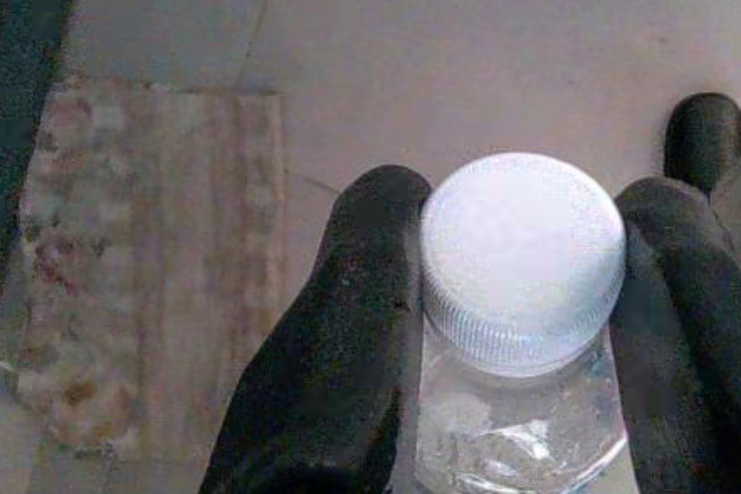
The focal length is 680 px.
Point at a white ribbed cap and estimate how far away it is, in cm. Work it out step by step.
Position in the image: (523, 236)
Endpoints: (522, 153), (522, 375)
Apparent size = 375 − 153 = 222 px
True size ≈ 2.9 cm
Depth = focal length × true size / apparent size = 680 × 2.9 / 222 = 8.9 cm
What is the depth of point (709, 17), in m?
0.595
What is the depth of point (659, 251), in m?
0.077
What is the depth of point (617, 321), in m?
0.091
